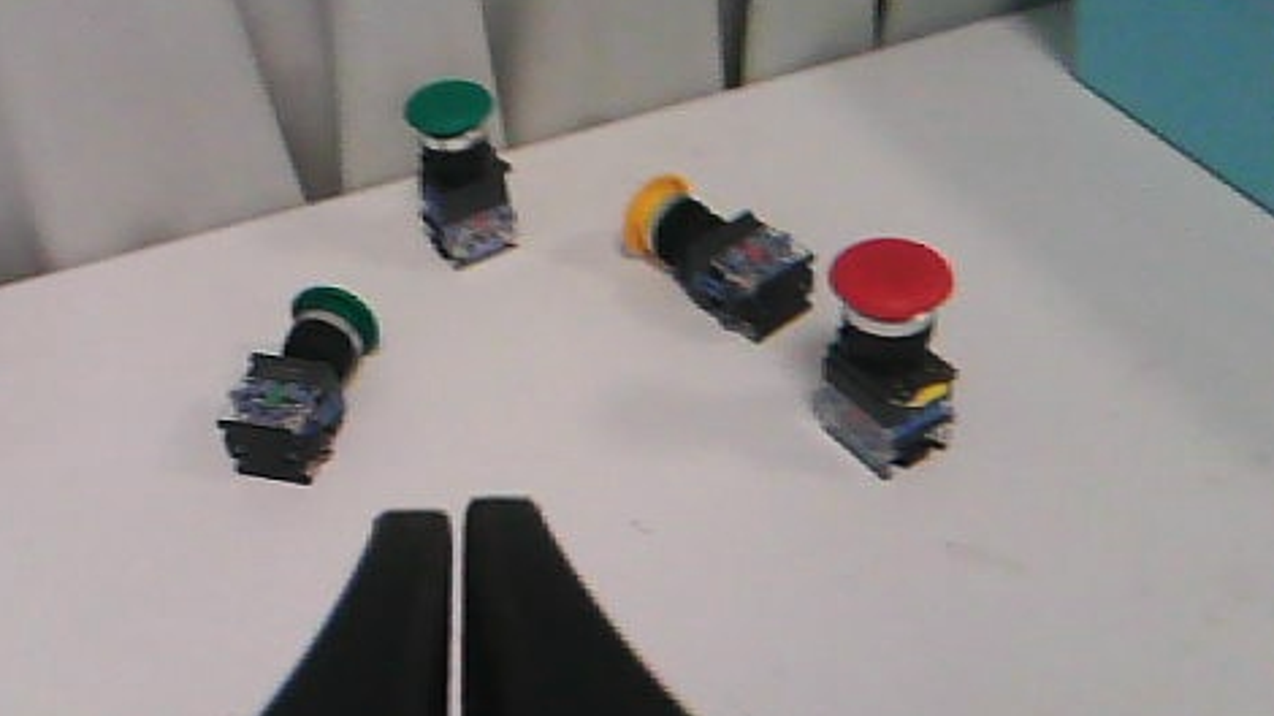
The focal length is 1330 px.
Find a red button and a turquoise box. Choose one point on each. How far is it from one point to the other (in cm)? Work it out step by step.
Red button: at (890, 280), depth: about 42.1 cm
Turquoise box: at (1169, 23), depth: about 55.4 cm
Difference across the image: about 18.6 cm
Depth difference = 55.4 - 42.1 = 13.3 cm
Total distance = sqrt(difference across the image^2 + depth difference^2) = sqrt(18.6^2 + 13.3^2) = 22.9 cm
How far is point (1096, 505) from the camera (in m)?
0.434
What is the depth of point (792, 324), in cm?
52.4
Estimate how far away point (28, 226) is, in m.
0.627
